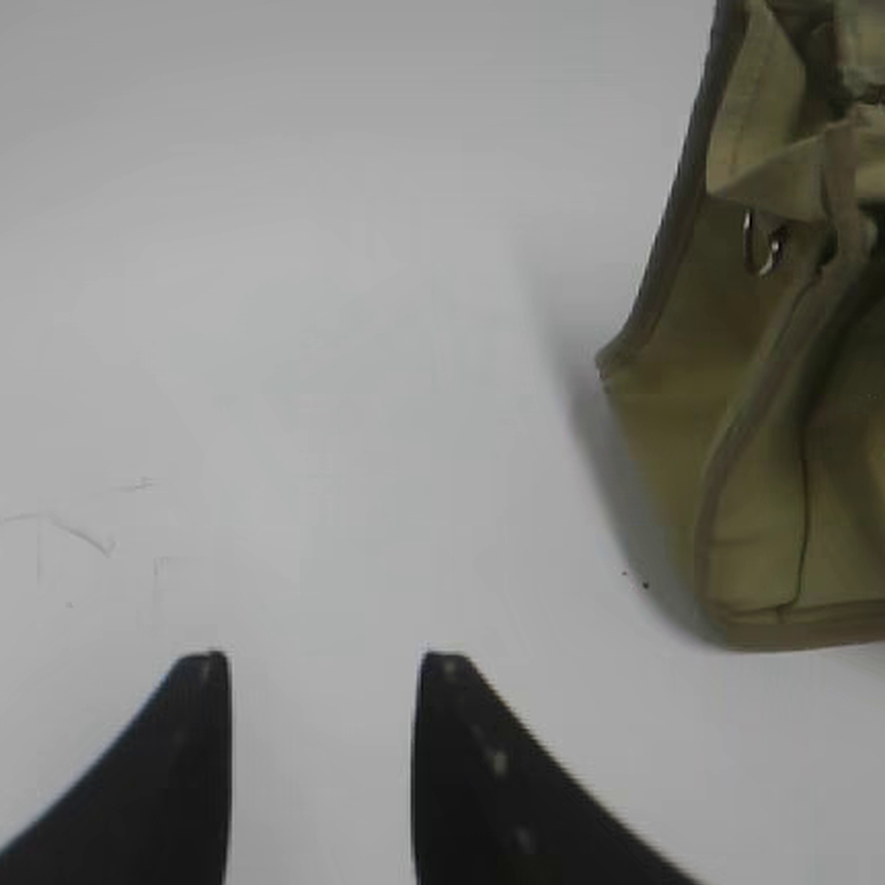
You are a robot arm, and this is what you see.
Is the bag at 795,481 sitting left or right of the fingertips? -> right
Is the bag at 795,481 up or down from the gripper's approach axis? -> down
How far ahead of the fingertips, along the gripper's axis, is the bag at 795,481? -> roughly 14.8 cm
